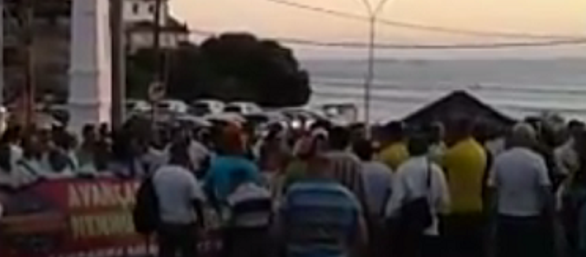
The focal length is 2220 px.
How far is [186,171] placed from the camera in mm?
17162

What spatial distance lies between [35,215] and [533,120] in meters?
5.91

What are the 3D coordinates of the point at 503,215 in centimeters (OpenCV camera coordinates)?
(165, 68, 1756)

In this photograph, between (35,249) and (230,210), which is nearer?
(230,210)

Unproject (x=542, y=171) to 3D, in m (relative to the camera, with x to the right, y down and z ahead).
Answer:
(1.93, 0.33, 17.25)

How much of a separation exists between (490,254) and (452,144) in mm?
1048

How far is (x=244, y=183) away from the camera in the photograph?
52.7 feet

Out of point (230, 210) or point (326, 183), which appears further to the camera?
point (230, 210)

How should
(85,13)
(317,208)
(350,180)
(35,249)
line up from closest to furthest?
(317,208)
(350,180)
(35,249)
(85,13)

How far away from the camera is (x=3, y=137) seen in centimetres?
2433

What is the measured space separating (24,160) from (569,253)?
572cm

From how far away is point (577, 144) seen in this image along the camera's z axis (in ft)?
58.3

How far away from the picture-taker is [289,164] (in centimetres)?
1481

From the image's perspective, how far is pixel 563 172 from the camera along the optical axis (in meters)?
19.4

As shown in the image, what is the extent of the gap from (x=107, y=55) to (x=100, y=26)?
2.63 ft

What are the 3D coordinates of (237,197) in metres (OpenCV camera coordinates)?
(-0.40, 0.50, 15.89)

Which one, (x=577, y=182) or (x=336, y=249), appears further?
(x=577, y=182)

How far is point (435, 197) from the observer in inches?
683

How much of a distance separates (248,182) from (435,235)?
2.02 m

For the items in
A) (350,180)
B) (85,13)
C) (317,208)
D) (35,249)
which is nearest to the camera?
(317,208)

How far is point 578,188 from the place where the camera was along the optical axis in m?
16.3

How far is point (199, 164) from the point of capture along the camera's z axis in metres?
19.9

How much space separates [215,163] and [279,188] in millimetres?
2213
